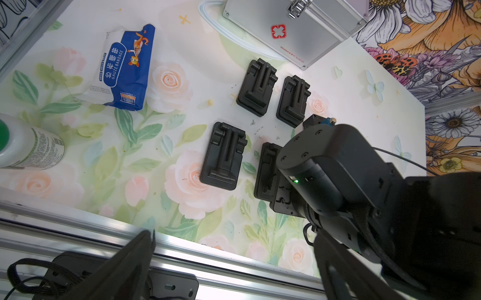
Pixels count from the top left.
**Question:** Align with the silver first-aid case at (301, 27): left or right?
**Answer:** Right.

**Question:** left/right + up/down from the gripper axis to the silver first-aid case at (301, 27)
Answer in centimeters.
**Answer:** Right by 14.2 centimeters, up by 13.6 centimeters.

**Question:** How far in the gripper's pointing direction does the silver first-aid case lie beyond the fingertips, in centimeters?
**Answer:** Roughly 36.8 centimeters.

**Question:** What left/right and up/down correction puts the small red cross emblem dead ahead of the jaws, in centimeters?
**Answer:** Right by 9.7 centimeters, up by 13.4 centimeters.

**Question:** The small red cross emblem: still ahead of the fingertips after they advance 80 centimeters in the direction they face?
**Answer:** No.

